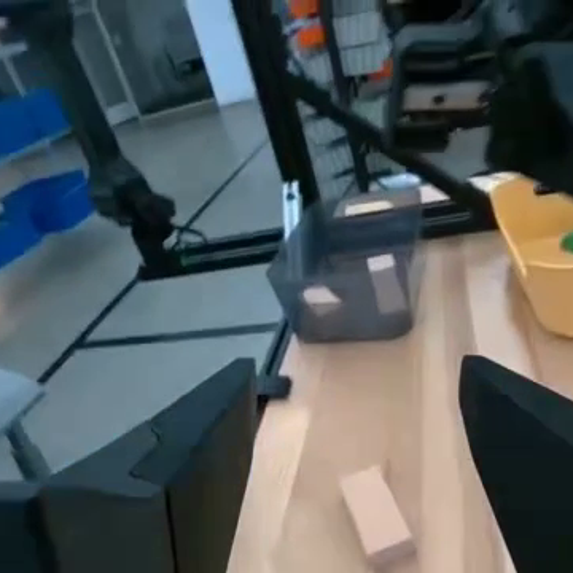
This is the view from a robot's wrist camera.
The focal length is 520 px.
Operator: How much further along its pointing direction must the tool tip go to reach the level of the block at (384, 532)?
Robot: approx. 0.143 meters
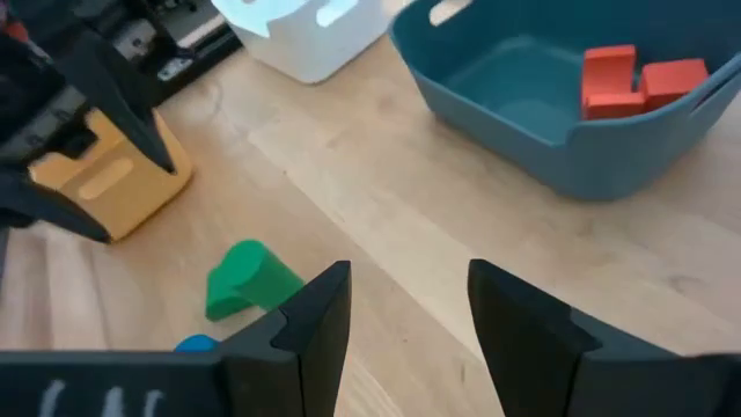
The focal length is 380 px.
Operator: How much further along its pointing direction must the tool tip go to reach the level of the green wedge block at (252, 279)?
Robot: approx. 0.081 meters
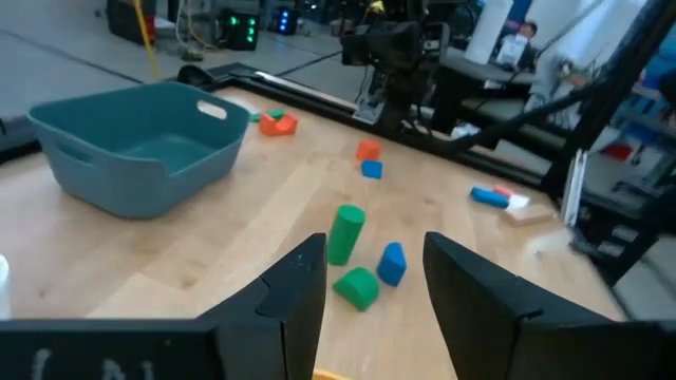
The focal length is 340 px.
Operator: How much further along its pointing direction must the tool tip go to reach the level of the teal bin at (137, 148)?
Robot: approx. 0.333 meters
